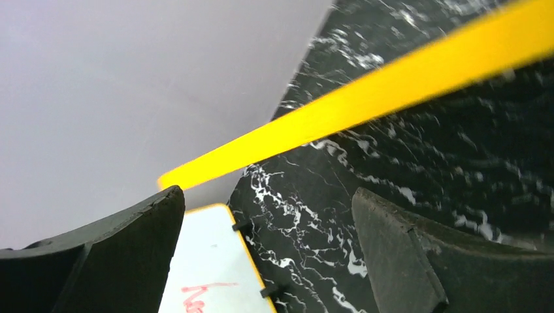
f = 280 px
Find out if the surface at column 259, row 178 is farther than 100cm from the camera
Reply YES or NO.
NO
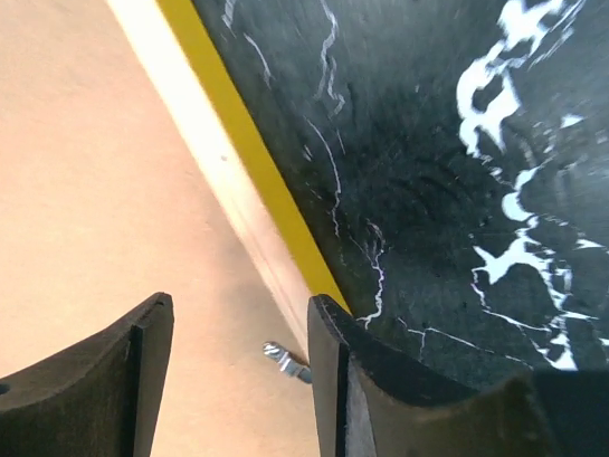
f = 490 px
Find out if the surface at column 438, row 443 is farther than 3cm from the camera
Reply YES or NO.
YES
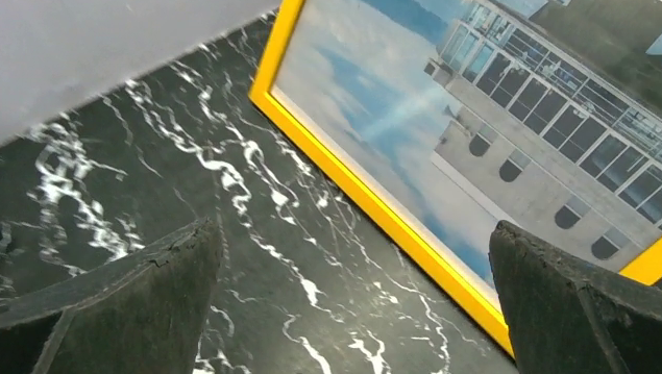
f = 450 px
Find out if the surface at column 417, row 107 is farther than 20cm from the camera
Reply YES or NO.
YES
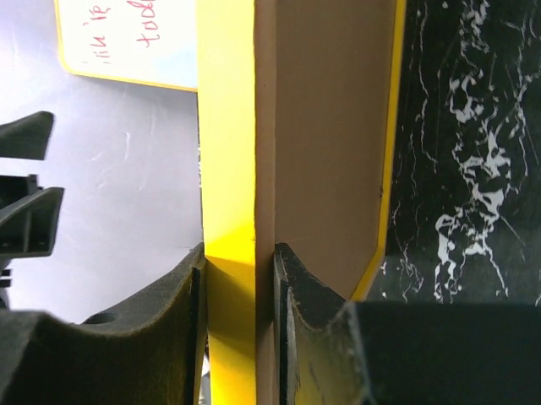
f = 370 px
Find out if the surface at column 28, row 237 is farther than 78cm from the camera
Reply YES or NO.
NO
